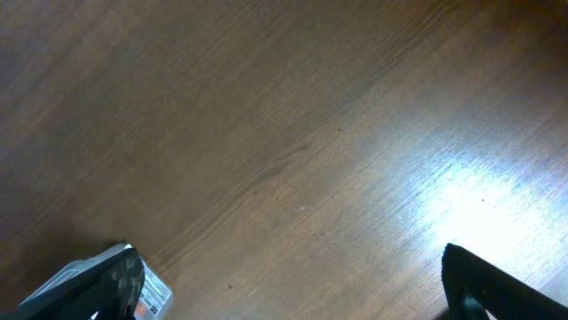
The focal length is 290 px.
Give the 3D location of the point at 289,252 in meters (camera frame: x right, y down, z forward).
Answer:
(0.012, 0.132, 0.406)

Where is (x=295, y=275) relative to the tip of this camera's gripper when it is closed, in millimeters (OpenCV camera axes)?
(21, 130, 313)

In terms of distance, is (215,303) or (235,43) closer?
(235,43)

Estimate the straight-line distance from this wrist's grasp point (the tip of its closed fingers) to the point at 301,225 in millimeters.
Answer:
315

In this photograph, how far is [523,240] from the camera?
40.3 centimetres

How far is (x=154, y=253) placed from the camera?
40.6 centimetres

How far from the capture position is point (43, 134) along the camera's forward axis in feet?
1.298

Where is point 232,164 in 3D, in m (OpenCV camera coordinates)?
(-0.066, 0.007, 0.396)

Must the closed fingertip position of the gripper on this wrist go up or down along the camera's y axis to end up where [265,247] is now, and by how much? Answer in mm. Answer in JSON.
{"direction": "down", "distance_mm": 90}

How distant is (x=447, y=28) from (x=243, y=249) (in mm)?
410

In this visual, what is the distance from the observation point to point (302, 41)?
38.5 centimetres

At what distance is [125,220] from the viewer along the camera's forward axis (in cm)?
40.2

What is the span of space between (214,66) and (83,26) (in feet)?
0.606

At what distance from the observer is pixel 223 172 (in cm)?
39.7

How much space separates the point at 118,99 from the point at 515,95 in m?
0.542

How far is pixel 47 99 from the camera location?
39.3 centimetres

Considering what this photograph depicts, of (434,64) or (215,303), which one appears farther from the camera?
(215,303)

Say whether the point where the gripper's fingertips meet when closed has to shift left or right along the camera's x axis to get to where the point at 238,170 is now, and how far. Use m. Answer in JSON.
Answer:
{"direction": "left", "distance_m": 0.059}

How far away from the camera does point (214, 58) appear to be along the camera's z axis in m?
0.387

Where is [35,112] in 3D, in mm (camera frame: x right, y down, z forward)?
(-339, -64, 394)

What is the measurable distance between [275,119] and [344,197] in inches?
5.67

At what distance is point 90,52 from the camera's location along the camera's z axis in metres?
0.388

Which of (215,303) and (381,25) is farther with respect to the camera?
(215,303)

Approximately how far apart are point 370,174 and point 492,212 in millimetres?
181

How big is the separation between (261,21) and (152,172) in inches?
9.94
